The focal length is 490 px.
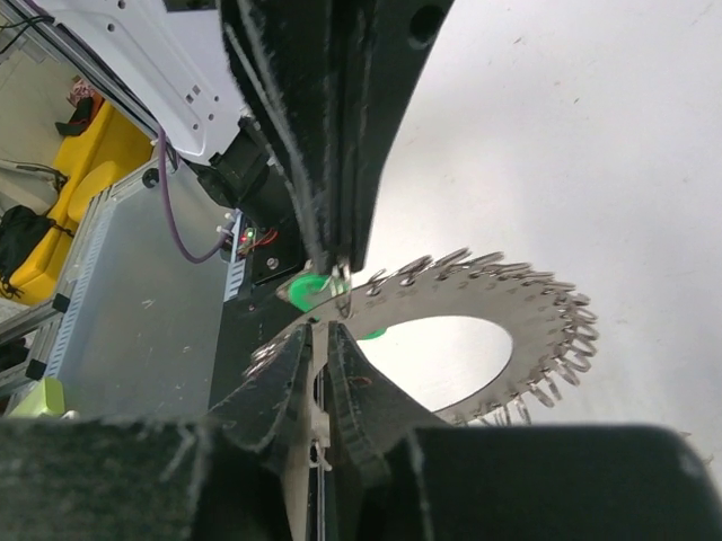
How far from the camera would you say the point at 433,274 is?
6.49 inches

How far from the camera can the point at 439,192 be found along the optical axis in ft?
1.61

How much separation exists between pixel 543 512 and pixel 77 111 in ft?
11.25

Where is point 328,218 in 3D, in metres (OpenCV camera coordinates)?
(-0.009, -0.015, 0.137)

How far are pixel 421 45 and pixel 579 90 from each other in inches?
16.52

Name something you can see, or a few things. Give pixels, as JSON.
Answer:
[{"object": "keyring", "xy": [522, 306]}]

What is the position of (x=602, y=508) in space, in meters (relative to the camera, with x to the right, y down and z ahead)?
(0.015, 0.015, 0.031)

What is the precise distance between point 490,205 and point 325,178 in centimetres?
34.5

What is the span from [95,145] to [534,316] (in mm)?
2851

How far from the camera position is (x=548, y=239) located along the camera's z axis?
0.40 m

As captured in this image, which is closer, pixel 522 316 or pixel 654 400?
pixel 522 316

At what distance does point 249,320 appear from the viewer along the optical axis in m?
0.53

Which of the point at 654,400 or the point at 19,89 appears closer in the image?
the point at 654,400

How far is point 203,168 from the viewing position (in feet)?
1.73

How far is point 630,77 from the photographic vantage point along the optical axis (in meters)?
0.45

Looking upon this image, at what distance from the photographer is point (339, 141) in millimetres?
123

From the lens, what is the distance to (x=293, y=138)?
117 mm

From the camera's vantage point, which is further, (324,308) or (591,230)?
(591,230)
